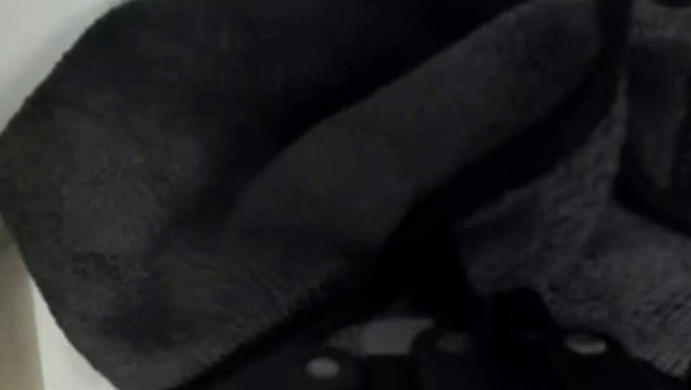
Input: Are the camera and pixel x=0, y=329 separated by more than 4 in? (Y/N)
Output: Y
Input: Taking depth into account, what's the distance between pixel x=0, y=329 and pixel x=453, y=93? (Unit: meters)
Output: about 0.103 m
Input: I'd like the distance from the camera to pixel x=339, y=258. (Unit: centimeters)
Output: about 16.3 cm
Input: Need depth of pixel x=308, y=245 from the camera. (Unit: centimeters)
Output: about 16.7 cm
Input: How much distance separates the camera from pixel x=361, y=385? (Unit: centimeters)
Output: about 12.1 cm
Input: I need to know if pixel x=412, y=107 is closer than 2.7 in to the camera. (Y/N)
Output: N
